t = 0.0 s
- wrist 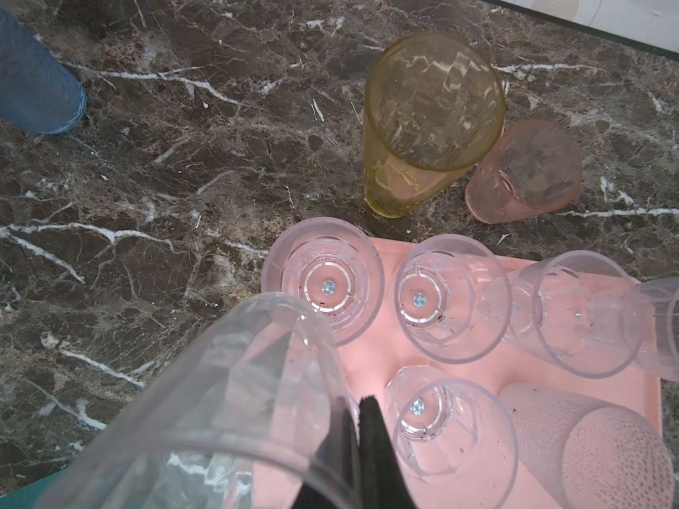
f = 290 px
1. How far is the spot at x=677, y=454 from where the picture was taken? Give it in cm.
about 26.8 cm
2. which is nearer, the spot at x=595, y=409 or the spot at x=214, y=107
the spot at x=595, y=409
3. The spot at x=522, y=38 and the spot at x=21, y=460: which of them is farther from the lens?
the spot at x=522, y=38
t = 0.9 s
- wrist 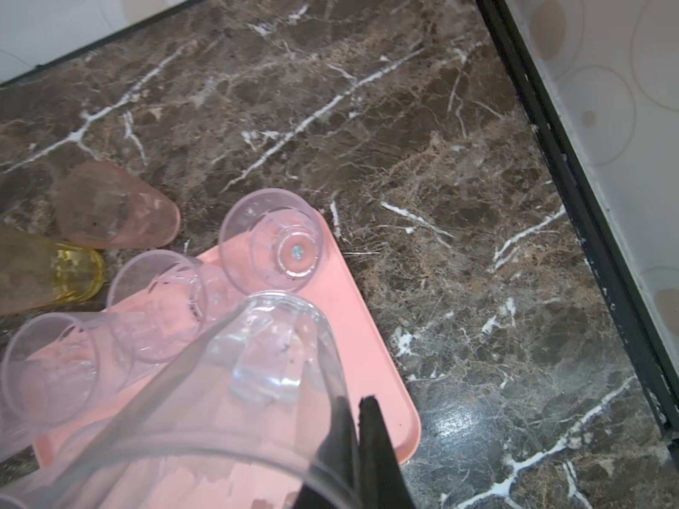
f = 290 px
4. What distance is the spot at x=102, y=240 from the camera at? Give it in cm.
about 27.4 cm
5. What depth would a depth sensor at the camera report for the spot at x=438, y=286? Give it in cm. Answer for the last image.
about 29.8 cm
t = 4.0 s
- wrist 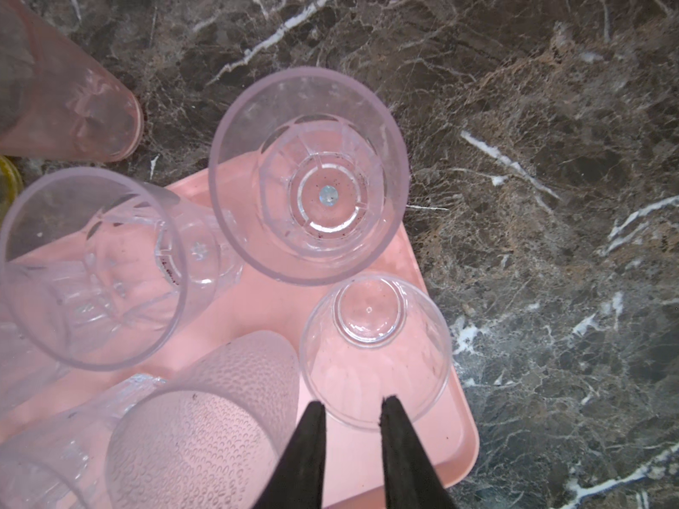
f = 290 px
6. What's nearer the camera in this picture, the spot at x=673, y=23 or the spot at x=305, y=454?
the spot at x=305, y=454
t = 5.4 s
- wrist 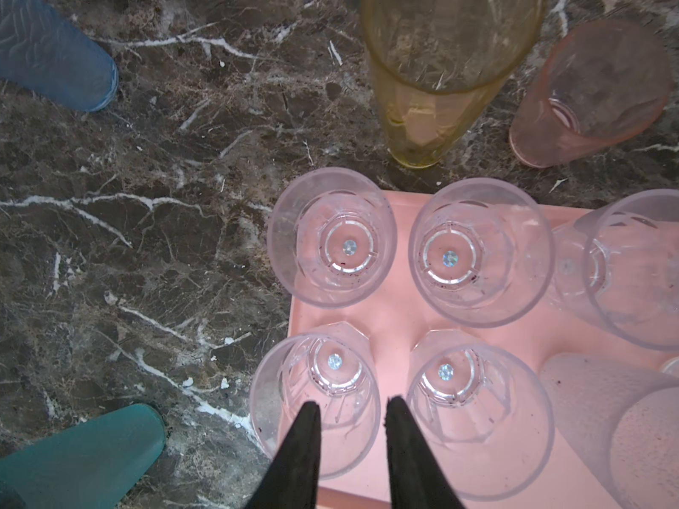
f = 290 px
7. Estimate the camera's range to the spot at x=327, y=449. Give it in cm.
about 19.9 cm
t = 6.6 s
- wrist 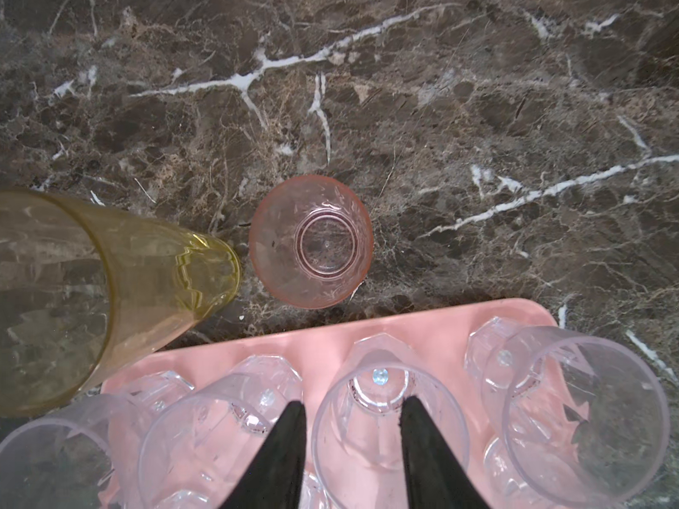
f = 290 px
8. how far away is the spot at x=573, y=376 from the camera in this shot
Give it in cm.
about 20.0 cm
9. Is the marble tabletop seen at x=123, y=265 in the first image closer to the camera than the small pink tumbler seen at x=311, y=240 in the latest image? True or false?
false
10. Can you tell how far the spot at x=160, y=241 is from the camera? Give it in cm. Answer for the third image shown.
about 21.1 cm
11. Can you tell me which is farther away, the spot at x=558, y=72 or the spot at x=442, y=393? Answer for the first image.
the spot at x=558, y=72
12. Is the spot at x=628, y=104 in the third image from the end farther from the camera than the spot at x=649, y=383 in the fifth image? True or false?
true
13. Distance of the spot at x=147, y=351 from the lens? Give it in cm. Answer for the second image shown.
about 24.3 cm
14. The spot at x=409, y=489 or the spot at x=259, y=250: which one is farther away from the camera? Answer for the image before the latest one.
the spot at x=259, y=250
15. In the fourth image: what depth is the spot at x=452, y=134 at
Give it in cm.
about 17.8 cm
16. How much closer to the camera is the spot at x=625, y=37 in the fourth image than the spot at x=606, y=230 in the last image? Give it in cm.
5.3 cm
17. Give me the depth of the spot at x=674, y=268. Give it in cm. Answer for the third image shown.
about 20.0 cm
